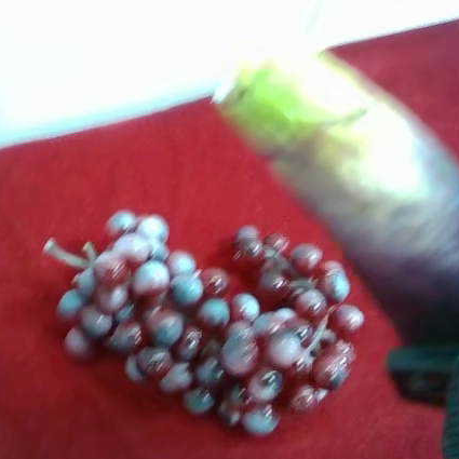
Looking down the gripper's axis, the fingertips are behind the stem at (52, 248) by 24.1 centimetres.
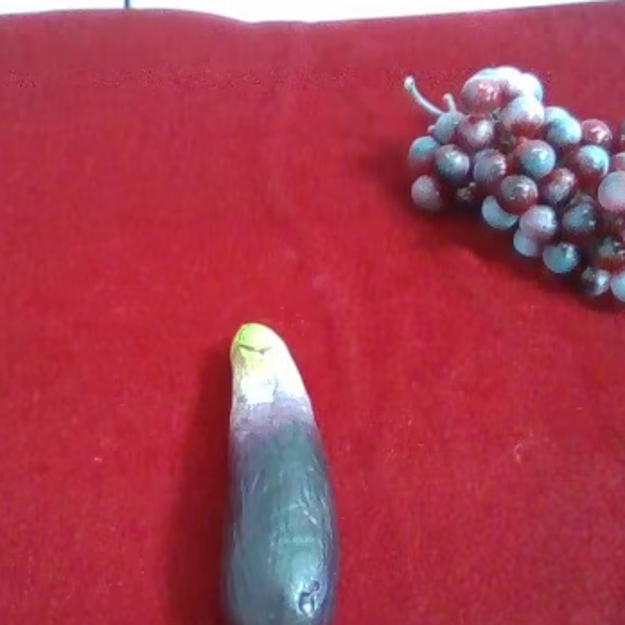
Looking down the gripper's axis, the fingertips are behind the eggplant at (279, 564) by 22.2 centimetres.
